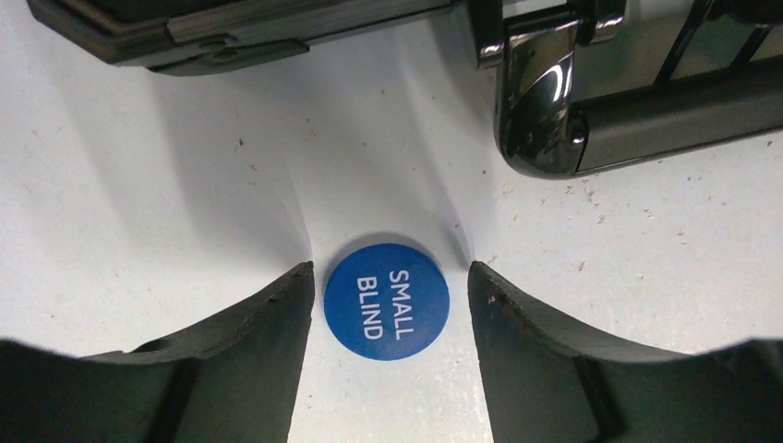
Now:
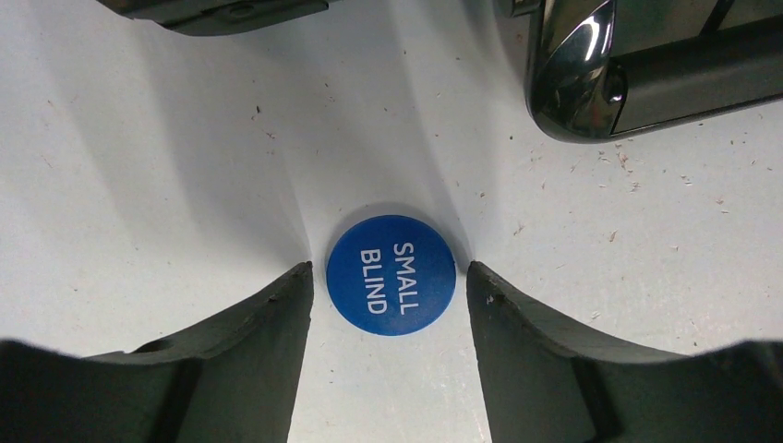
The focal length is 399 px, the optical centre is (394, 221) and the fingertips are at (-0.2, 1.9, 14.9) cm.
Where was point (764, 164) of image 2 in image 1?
[719, 199]
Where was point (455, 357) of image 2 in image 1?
[432, 382]
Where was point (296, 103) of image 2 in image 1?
[278, 137]
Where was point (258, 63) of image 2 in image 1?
[241, 99]
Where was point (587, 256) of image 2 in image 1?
[558, 284]
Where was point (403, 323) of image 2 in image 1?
[399, 348]
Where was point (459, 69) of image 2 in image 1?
[434, 108]
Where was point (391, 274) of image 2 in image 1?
[386, 300]
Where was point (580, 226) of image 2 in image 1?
[550, 256]
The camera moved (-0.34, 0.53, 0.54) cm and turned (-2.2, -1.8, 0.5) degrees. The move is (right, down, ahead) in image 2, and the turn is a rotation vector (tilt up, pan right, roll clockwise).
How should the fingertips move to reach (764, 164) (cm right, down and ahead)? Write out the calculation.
In image 1: (719, 199)
Lens distortion: small
Corrected for the turn = (719, 199) rotated by (2.2, 1.8, -0.5) degrees = (741, 180)
Shift in x = 741 − 764 = -23 px
Pixels from centre = 741 − 394 = 347 px
Depth = (focal length × move right − pixels from centre × move ahead) / shift = (399 × (-0.34) − 347 × 0.54) / (-23) = (-135.66 − 187.38) / (-23) = -323.04 / (-23) = 14.0 cm
Right of the camera ≈ 13.2 cm
Down from the camera ≈ -2.0 cm
From the fingertips = (right, down, depth) − fingertips = (13.2, -2.0, 14.0) − (-0.2, 1.9, 14.9) = (13.4, -3.9, -0.9) cm
If I closed now, would that point be between the fingertips? no
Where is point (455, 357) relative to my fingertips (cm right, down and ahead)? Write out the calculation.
In image 1: (432, 382)
Lens distortion: small
Corrected for the turn = (432, 382) rotated by (2.2, 1.8, -0.5) degrees = (445, 365)
Shift in x = 445 − 455 = -10 px
Pixels from centre = 445 − 394 = 51 px
Depth = (focal length × move right − pixels from centre × move ahead) / shift = (399 × (-0.34) − 51 × 0.54) / (-10) = (-135.66 − 27.54) / (-10) = -163.2 / (-10) = 16.3 cm
Right of the camera = (x − centre x) × depth / focal length = (455 − 394) × 16.3 / 399 = 2.5 cm
Down from the camera = (y − centre y) × depth / focal length = (357 − 221) × 16.3 / 399 = 5.6 cm
From the fingertips = (right, down, depth) − fingertips = (2.5, 5.6, 16.3) − (-0.2, 1.9, 14.9) = (2.7, 3.7, 1.4) cm
If I closed now, would that point be between the fingertips? no
